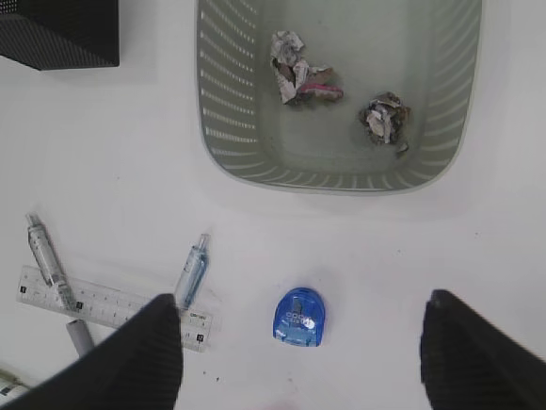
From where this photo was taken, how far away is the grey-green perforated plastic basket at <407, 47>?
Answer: 34 centimetres
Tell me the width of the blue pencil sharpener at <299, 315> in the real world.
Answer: 4 centimetres
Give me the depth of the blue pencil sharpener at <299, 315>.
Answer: 33 centimetres
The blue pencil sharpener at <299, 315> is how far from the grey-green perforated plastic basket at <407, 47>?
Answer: 21 centimetres
